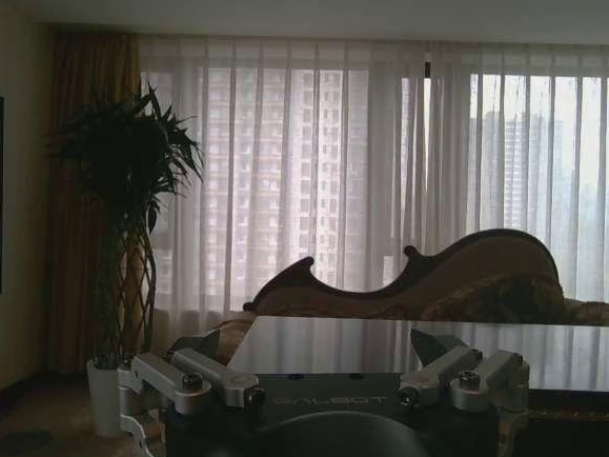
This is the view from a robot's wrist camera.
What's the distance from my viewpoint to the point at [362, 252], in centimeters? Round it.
Approximately 281 cm.
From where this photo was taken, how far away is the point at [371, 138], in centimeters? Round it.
Looks like 284 cm.
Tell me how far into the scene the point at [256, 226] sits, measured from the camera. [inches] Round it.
Estimated at 110 in.
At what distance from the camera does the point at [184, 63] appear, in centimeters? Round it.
The depth is 282 cm.
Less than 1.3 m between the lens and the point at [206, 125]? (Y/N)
N.
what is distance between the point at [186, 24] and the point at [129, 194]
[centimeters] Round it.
It comes to 120 cm.
